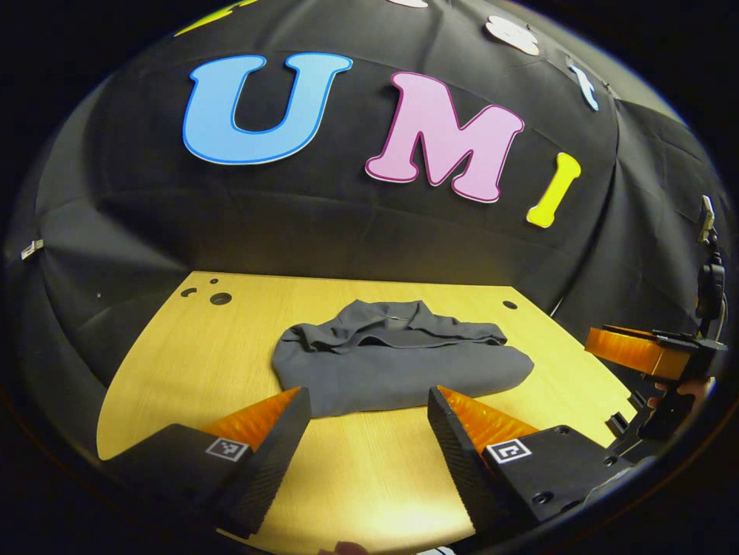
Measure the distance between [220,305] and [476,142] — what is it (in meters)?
0.716

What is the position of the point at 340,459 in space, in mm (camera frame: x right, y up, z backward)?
(-36, -251, -221)

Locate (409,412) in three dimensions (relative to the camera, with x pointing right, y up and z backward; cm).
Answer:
(5.9, -22.4, -30.8)

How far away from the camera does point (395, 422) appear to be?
0.288m

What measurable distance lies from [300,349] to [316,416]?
12.9 centimetres

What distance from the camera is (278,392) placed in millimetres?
307

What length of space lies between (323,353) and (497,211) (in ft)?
1.932

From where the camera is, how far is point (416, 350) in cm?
39.1

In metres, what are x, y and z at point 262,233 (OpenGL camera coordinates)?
(-0.252, 0.120, -0.536)

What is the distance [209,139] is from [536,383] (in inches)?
34.31

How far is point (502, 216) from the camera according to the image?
0.604m

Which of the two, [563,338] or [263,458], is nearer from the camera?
[263,458]

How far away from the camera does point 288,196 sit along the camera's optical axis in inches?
18.94

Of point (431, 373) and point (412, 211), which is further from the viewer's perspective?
point (412, 211)

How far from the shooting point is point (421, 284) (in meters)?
0.738

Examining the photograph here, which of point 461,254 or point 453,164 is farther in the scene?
point 461,254

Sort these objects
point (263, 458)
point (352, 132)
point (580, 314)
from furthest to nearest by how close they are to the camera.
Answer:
point (580, 314)
point (352, 132)
point (263, 458)

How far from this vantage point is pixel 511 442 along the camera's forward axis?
0.209 feet

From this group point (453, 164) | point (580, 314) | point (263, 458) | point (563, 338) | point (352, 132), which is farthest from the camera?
point (580, 314)

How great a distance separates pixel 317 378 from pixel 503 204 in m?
0.643

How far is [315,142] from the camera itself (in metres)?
0.411

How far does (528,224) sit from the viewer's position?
0.639 m

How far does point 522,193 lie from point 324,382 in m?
0.705
